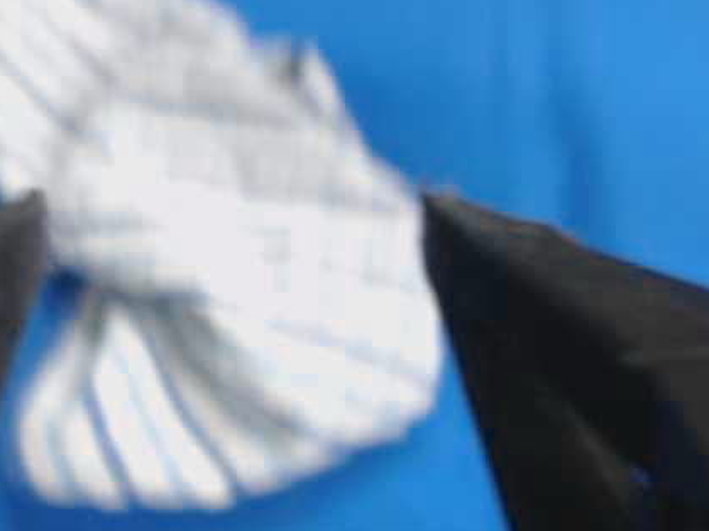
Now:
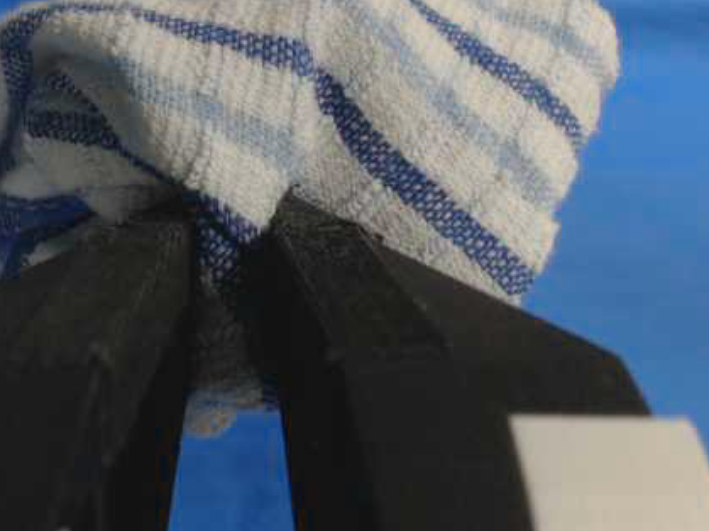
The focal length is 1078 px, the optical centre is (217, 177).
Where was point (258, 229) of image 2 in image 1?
moved
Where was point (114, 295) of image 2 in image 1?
on the gripper
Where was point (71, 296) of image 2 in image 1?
on the gripper
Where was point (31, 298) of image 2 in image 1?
on the gripper
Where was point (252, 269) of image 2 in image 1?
moved
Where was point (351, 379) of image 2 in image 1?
on the gripper
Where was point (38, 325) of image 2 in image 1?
on the gripper
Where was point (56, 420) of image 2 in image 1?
on the gripper
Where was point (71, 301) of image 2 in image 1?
on the gripper
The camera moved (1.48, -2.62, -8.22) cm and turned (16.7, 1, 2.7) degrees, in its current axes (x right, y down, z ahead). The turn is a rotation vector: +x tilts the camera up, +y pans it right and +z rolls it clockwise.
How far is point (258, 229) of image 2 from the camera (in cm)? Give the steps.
Same point in image 1: it moved, so can't triangulate
Depth by eye ≈ 13.4 cm
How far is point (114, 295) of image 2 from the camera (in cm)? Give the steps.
Same point in image 1: it moves with the camera, so can't triangulate
Depth by eye ≈ 10.9 cm
